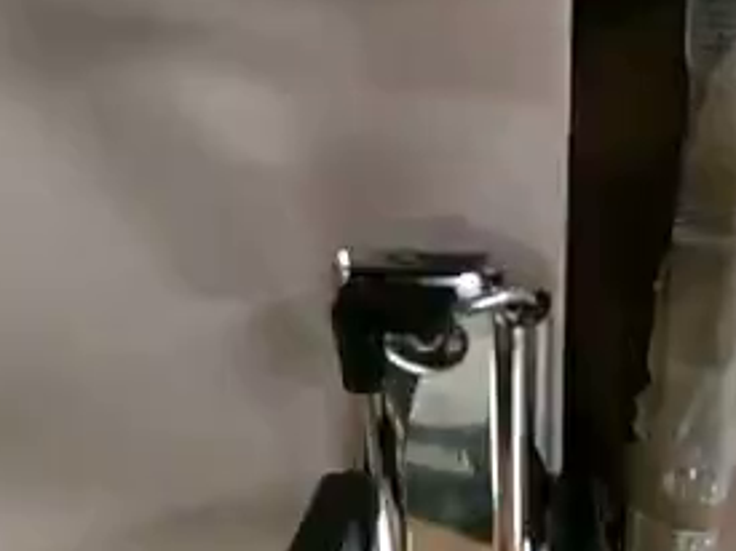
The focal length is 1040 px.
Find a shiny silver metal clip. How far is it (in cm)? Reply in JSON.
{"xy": [440, 341], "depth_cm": 13.9}
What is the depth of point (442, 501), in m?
0.144
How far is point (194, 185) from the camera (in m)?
0.216
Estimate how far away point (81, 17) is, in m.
0.195
